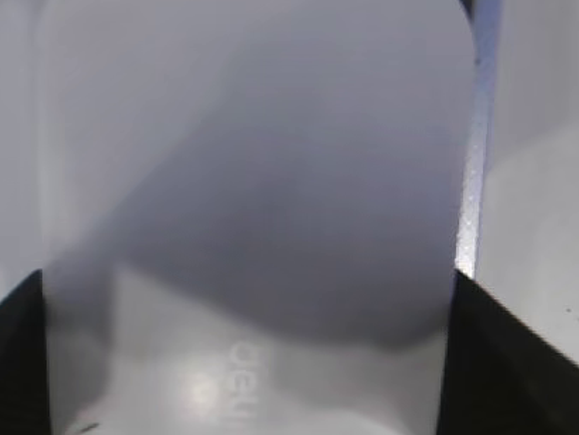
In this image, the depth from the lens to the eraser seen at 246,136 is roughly 101 mm.
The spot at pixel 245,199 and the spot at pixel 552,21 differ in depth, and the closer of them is the spot at pixel 245,199.
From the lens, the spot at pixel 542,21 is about 136 mm away.
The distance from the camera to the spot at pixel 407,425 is 114 mm.
